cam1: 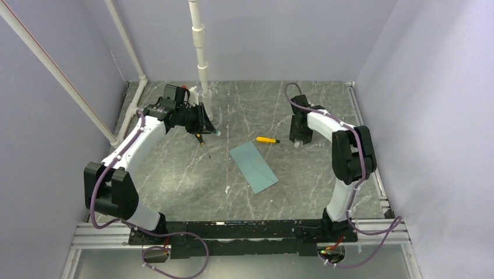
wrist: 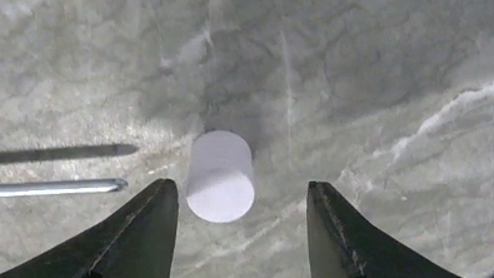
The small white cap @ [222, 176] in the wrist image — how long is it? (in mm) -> Approximately 28 mm.
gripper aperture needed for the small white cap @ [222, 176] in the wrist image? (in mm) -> 19 mm, roughly.
